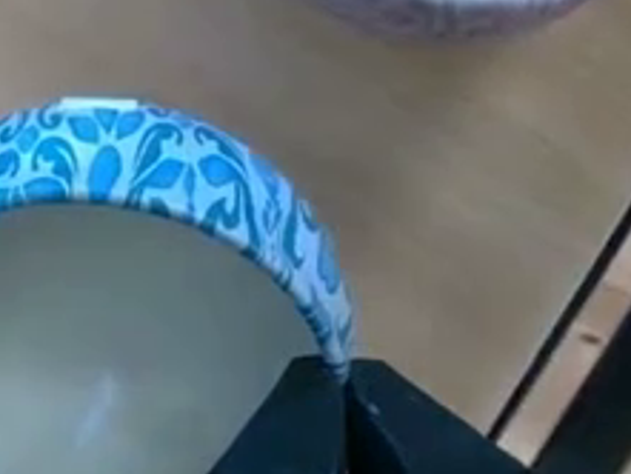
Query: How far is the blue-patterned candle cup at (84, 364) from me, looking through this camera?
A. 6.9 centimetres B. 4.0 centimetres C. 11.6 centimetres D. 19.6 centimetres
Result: C
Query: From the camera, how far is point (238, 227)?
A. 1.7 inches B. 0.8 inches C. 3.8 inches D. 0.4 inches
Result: C
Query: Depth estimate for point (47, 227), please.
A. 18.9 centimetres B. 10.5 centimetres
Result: B
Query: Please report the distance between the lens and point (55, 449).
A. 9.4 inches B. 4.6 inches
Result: B
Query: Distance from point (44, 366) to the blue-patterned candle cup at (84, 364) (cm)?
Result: 0.5 centimetres
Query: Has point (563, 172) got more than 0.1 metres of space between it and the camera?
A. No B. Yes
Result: B
